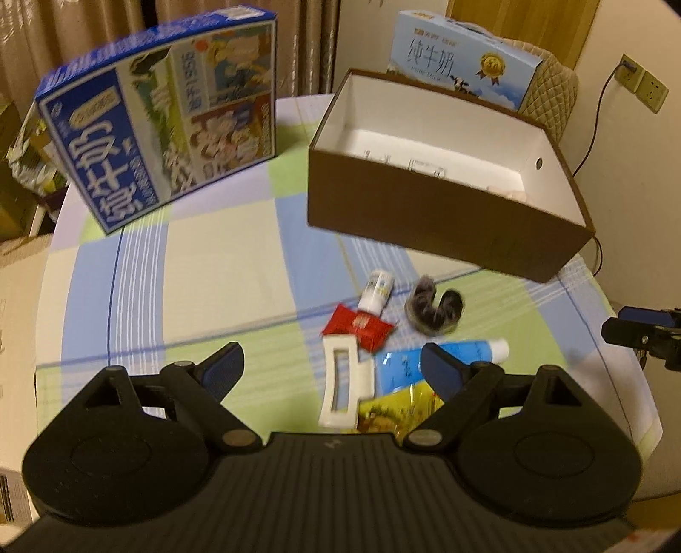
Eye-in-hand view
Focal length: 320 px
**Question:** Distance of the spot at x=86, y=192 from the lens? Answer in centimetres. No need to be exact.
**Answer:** 28

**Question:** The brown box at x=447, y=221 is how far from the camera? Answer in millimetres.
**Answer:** 324

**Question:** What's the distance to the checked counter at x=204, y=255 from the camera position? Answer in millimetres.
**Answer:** 349

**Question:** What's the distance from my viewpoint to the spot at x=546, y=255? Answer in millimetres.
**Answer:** 325

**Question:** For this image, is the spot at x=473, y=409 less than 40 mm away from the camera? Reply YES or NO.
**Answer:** NO

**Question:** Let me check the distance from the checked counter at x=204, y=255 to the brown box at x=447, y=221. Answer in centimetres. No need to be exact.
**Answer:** 27

